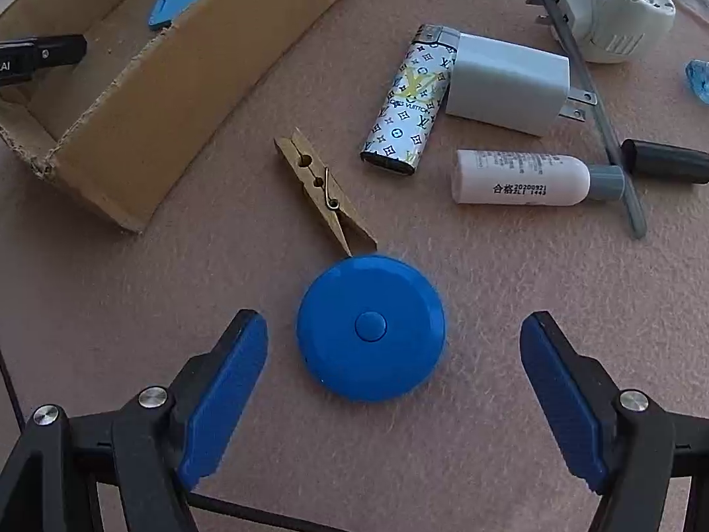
> Would sliding the wooden clothespin at (324, 195) a little leftward in the image bring it nearer to the white tube at (528, 178)?
no
> Suppose the patterned lighter at (406, 99) stays put and the grey spoon at (561, 26) is blown away from it. Would the grey spoon at (561, 26) drift to the right in the photo?
yes
> Should I tell a person facing the camera to turn to their left from the white charger at (505, 83) to find the black cap at (664, 162)?
yes
> Listing them left to right as the camera sees them, which should I name first, the white charger at (505, 83) or the black cap at (664, 162)?
the white charger
> Zoomed in at the bottom of this image and scrolling up, which of the grey spoon at (561, 26) or the wooden clothespin at (324, 195) comes into view first?
the wooden clothespin
